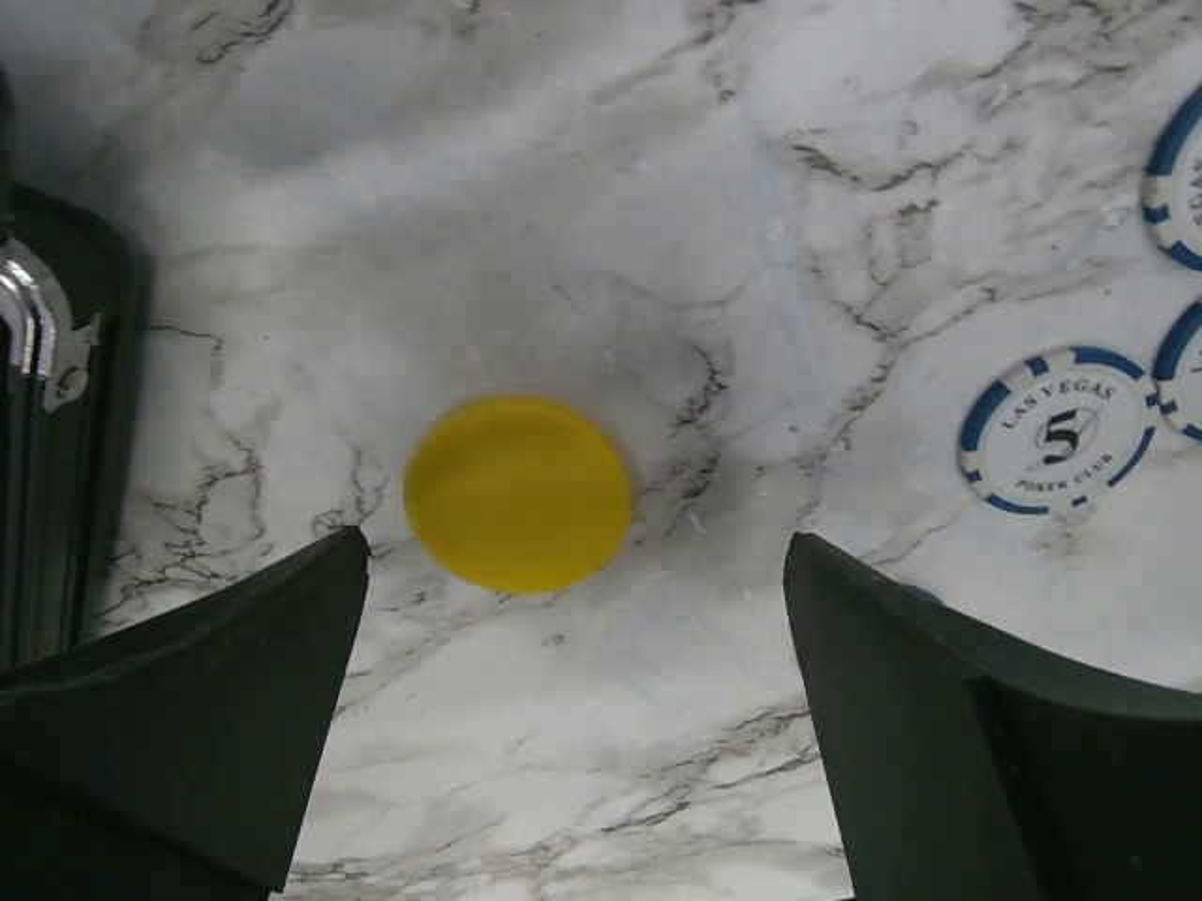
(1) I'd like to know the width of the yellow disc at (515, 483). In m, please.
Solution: In reality, the yellow disc at (515, 483) is 0.050 m wide.
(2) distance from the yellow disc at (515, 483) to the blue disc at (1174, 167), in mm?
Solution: Taking depth into account, the yellow disc at (515, 483) and the blue disc at (1174, 167) are 137 mm apart.
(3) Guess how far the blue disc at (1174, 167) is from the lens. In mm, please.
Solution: The blue disc at (1174, 167) is at a depth of 129 mm.
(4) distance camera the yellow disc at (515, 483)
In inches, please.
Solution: Along the camera's viewing axis, the yellow disc at (515, 483) is 6.3 in out.
